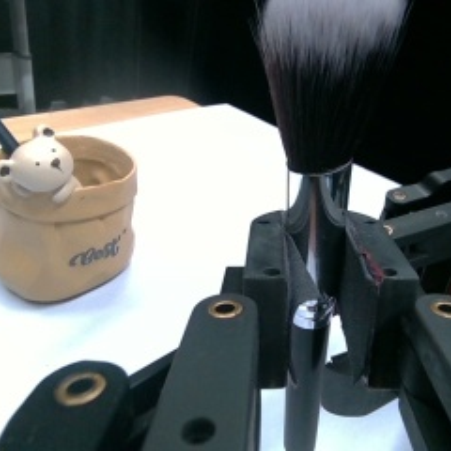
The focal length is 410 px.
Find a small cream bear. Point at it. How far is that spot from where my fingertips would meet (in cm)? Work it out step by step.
Where the fingertips would meet: pixel (308, 253), depth ≈ 11.4 cm
Small cream bear: pixel (38, 166), depth ≈ 19.0 cm
Ahead = object depth - fingertip depth = 19.0 - 11.4 = 7.6 cm
Right of the fingertips ≈ -12.0 cm
Down from the fingertips ≈ -3.6 cm
Total distance = √(ahead² + right² + down²) = √(7.6² + (-12.0)² + (-3.6)²) = 14.7 cm
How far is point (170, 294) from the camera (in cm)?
27.5
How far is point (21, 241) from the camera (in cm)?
22.0
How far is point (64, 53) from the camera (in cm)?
156.4
